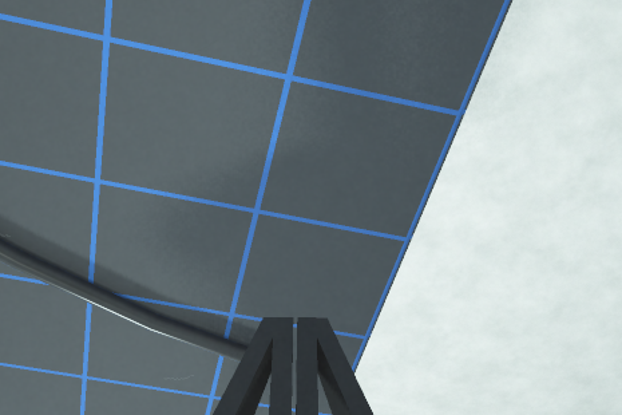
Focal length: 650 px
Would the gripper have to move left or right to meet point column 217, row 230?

Left.

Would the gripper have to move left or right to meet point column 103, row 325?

Left.

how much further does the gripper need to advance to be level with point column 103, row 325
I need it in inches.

Approx. 3.1 inches.

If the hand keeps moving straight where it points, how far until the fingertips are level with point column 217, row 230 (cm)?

Approx. 7.7 centimeters.

